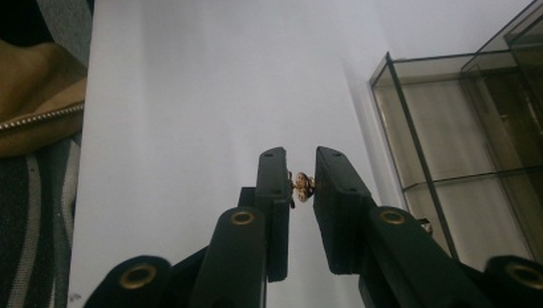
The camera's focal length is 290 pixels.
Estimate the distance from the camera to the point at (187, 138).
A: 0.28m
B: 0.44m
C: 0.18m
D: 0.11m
C: 0.18m

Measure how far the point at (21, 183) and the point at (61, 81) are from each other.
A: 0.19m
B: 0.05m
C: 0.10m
C: 0.10m

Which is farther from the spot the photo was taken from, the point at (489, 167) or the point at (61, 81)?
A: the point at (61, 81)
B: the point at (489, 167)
A: the point at (61, 81)

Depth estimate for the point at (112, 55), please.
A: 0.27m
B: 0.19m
B: 0.19m

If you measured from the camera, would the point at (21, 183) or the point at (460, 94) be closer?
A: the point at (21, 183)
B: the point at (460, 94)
A: the point at (21, 183)

